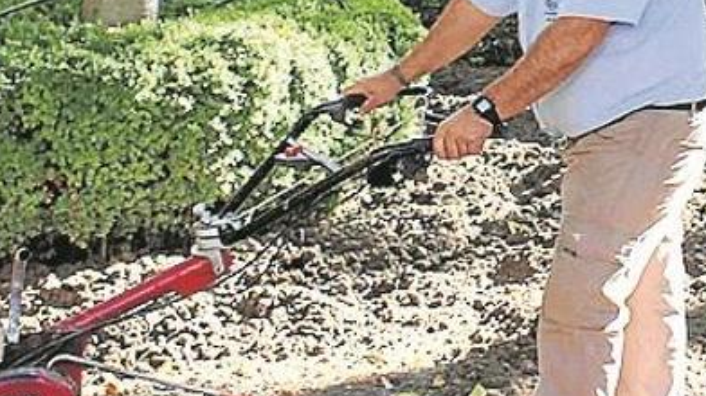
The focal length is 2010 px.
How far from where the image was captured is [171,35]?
26.6ft

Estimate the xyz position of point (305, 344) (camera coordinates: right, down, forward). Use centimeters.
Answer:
(-17, 51, 700)

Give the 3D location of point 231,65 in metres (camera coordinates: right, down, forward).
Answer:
(-0.48, -0.52, 7.86)

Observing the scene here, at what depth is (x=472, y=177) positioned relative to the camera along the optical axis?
29.2ft

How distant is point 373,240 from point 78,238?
116 cm

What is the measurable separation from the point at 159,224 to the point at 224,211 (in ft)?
8.30

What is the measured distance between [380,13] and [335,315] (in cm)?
287

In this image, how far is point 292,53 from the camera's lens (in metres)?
8.20

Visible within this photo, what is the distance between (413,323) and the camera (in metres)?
7.13

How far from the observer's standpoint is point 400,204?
27.9ft

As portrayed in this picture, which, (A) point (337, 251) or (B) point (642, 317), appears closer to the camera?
(B) point (642, 317)

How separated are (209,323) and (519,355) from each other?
1319 mm

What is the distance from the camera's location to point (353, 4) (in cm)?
980

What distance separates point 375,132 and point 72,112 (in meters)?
1.63

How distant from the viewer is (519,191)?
28.8 ft

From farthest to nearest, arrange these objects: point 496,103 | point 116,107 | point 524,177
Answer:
1. point 524,177
2. point 116,107
3. point 496,103

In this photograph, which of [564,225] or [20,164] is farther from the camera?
[20,164]

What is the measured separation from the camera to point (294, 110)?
8.15m

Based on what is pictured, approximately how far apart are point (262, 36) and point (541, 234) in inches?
54.4

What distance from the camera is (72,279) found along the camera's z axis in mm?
7603

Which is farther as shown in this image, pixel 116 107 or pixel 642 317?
pixel 116 107

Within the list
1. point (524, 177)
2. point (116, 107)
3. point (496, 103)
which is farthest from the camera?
point (524, 177)

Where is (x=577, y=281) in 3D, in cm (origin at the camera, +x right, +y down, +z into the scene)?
(53, 20, 472)
